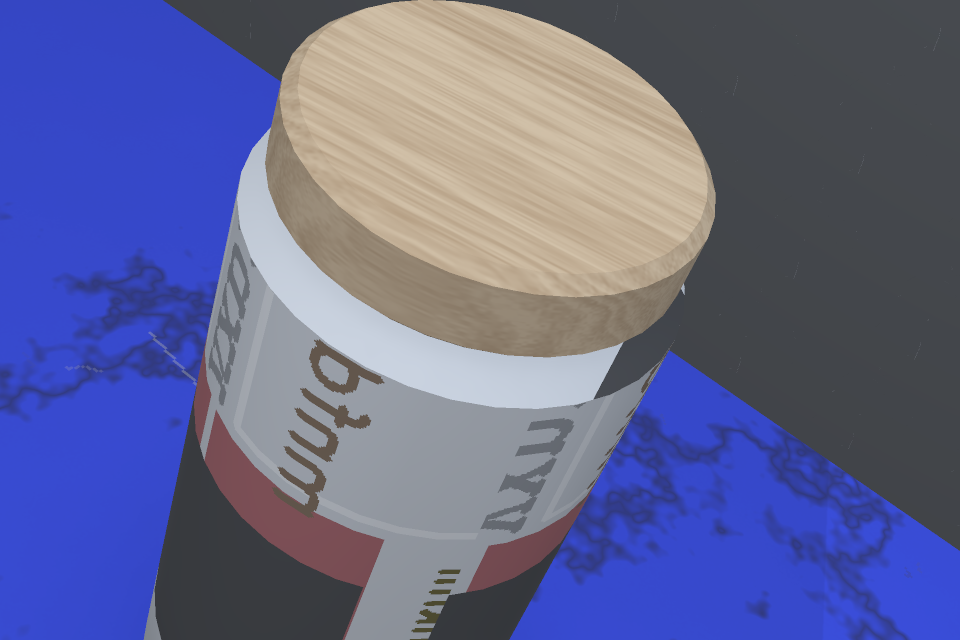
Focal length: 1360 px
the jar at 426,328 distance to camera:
7 in
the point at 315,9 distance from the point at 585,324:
22 in
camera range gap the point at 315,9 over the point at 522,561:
19 in
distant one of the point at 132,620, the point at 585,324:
the point at 132,620
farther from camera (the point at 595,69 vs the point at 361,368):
the point at 595,69
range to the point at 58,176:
14 in
